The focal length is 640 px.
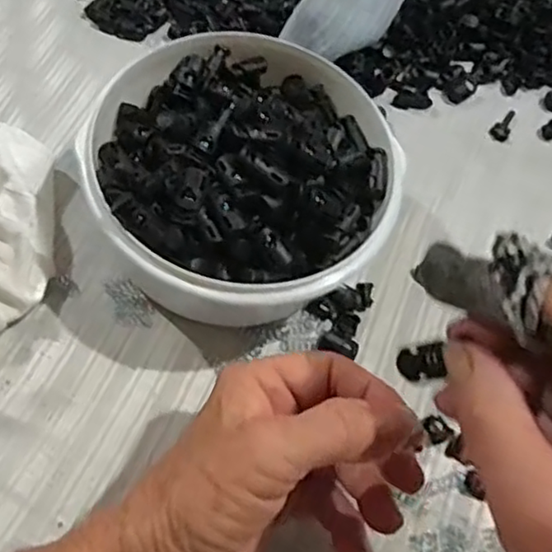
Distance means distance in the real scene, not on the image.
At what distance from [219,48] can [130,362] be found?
18.0 cm

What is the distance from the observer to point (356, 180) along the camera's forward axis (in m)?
0.338

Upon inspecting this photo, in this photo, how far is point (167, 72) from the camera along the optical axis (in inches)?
13.57

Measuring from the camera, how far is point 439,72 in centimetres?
46.0

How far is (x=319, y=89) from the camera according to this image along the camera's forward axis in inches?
14.42

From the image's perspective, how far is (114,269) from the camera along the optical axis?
0.359m

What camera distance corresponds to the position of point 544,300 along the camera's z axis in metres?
0.211

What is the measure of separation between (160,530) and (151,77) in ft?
0.743

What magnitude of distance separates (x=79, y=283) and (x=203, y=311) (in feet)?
0.232

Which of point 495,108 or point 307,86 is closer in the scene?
point 307,86

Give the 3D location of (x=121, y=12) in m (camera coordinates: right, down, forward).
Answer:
(-0.110, -0.189, 0.427)

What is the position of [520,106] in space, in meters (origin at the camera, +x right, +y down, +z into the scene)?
(0.168, -0.121, 0.467)

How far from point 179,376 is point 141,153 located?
11.8 centimetres

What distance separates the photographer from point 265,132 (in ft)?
1.016

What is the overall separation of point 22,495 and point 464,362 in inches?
8.17

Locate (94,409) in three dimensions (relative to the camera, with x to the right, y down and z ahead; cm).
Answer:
(-9.3, 6.7, 32.7)

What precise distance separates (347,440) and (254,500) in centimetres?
3.9

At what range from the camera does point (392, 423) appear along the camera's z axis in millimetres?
251

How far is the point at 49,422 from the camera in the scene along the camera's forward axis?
12.58 inches
